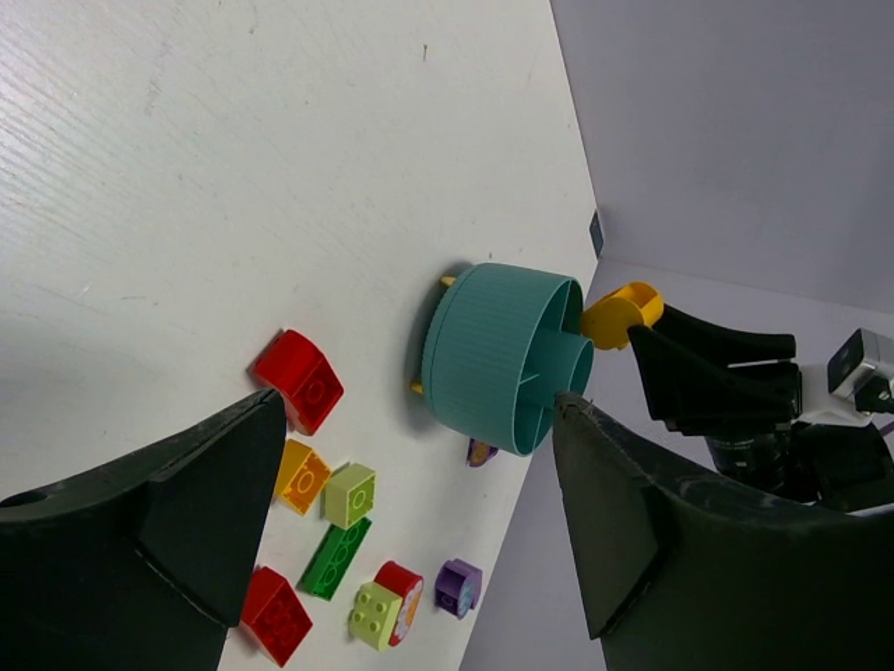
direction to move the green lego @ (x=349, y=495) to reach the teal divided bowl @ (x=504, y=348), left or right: right
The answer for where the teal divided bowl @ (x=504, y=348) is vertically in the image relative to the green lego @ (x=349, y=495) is up.
